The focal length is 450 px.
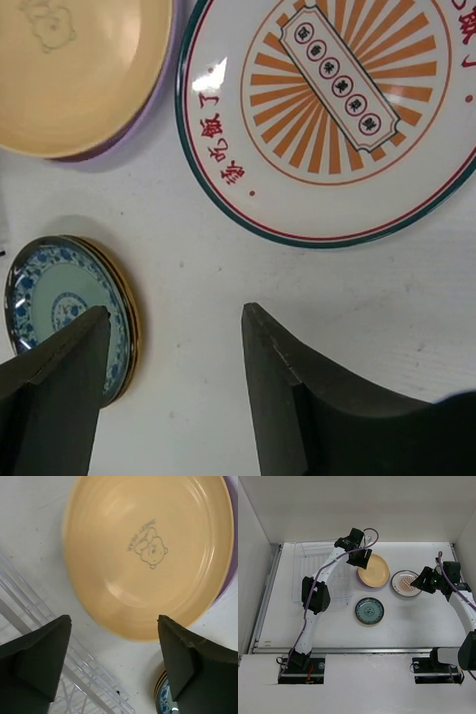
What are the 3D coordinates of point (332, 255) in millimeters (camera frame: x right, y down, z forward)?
(55, 11, 276)

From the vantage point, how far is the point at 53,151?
326 mm

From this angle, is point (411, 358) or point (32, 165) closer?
point (411, 358)

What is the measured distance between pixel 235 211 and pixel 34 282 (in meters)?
0.22

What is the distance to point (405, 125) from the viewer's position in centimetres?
23.6

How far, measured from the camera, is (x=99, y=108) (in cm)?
33.6

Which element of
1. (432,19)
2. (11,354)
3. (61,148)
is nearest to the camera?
(432,19)

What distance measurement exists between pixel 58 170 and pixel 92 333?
29.9 centimetres

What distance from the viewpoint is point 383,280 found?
0.26 meters

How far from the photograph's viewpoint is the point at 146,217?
34.0 cm

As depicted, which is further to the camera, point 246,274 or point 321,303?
point 246,274

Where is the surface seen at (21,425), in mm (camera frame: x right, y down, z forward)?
(-35, 30, 68)

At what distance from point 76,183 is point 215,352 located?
0.600 feet

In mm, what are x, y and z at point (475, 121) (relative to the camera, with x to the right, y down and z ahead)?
(106, -52, 216)

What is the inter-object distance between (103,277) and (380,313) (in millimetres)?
200

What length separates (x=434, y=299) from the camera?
25.2 cm

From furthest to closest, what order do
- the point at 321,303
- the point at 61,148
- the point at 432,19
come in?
the point at 61,148, the point at 321,303, the point at 432,19

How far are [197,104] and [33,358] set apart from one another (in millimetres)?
220

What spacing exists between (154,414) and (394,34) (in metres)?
0.31

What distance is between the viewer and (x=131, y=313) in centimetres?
33.5

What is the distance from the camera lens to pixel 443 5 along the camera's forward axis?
0.728 ft

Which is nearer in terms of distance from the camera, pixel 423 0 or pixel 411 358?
pixel 423 0

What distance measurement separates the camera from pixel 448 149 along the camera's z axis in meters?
0.22
